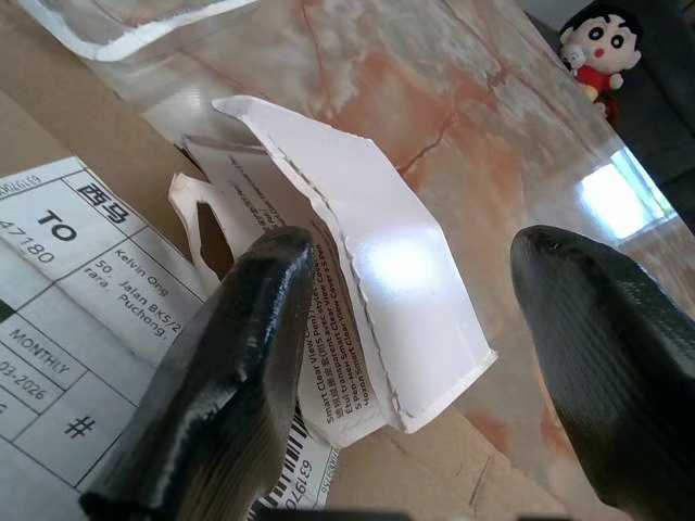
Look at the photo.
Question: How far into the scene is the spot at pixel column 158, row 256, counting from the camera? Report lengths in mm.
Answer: approximately 100 mm

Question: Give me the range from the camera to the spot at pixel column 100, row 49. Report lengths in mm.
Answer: approximately 120 mm

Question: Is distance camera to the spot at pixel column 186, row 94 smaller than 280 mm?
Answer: yes

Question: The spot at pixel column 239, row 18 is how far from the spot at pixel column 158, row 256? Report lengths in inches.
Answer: approximately 4.8 in

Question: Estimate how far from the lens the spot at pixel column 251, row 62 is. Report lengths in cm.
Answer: approximately 16.8 cm

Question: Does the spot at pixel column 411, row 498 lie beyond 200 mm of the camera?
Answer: no

